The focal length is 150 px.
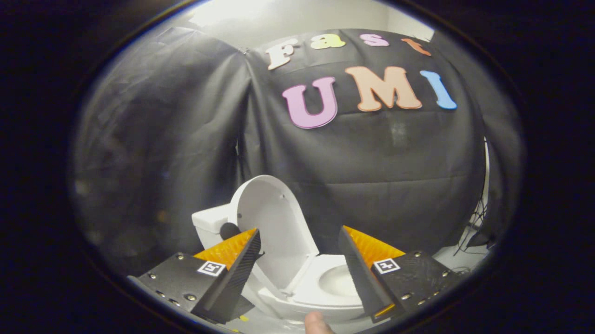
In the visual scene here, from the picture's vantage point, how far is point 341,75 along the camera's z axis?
656 mm

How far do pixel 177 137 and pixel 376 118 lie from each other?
0.907 m

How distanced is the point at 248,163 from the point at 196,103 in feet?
1.562

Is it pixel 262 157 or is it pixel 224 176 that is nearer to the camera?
pixel 224 176

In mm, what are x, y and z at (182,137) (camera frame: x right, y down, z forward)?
(-511, -176, 494)

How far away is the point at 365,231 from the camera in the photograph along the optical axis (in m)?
0.653

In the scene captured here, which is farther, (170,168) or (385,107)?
(385,107)

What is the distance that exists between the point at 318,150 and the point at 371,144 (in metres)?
0.260

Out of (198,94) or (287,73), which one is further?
(287,73)

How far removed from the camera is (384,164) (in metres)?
0.619

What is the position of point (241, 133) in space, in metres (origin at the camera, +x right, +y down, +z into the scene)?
(-0.338, -0.260, 0.794)

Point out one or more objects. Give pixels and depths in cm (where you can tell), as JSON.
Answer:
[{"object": "seat ring", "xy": [325, 292]}, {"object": "white toilet", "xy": [297, 297]}, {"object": "white tank", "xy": [211, 222], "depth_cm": 25.7}]

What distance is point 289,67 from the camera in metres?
0.793

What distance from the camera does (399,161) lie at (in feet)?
1.931

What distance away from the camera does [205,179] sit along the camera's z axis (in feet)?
1.827

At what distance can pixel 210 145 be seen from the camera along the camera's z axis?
0.597 metres

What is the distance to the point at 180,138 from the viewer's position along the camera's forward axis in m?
0.483

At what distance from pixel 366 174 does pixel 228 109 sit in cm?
80.7
